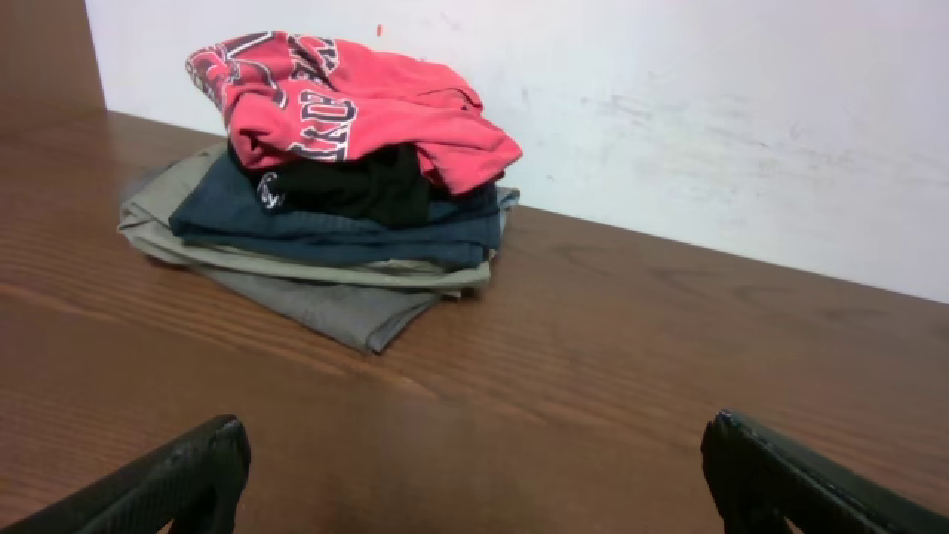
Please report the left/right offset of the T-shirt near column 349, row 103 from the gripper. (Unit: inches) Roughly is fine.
left 4
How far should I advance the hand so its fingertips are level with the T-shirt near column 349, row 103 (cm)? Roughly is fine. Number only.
32
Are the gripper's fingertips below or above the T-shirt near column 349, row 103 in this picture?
below
